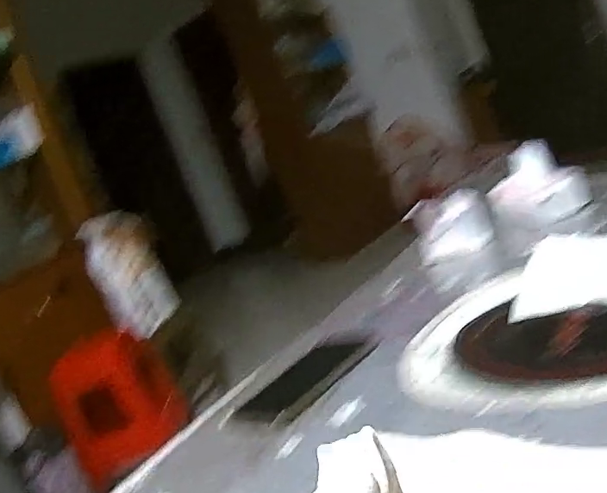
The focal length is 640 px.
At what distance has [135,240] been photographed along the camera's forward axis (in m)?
2.44

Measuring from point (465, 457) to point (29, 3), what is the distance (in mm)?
3571

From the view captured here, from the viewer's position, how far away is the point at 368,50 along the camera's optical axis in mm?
4391

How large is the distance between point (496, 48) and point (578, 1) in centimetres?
76.0

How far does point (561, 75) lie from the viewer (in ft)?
14.78

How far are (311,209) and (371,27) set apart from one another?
1398 millimetres

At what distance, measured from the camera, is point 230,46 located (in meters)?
3.99

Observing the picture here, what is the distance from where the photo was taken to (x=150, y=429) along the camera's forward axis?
80.11 inches

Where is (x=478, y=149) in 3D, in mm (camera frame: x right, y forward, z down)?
(1178, 4260, -696)

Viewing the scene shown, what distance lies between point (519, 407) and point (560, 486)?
11.2cm

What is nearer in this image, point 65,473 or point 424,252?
point 424,252

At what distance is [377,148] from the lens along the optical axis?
450.1 cm

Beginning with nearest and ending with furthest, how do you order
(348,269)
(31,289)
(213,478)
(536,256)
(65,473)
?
(213,478) < (536,256) < (65,473) < (31,289) < (348,269)

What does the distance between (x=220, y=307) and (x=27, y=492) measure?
2.41 m

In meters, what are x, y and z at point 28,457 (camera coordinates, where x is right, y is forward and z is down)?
(-0.896, 1.837, 0.632)

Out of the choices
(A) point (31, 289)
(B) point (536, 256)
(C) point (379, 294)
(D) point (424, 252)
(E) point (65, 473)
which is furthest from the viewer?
(A) point (31, 289)

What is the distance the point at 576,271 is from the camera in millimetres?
629

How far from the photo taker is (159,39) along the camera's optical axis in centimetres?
501.5

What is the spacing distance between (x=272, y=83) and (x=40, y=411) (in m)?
2.57

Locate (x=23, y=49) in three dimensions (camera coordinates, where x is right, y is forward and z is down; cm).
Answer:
(-117.7, 246.9, -89.0)

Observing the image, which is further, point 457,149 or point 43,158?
point 457,149

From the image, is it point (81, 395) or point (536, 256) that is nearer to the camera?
point (536, 256)

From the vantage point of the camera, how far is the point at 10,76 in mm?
2473
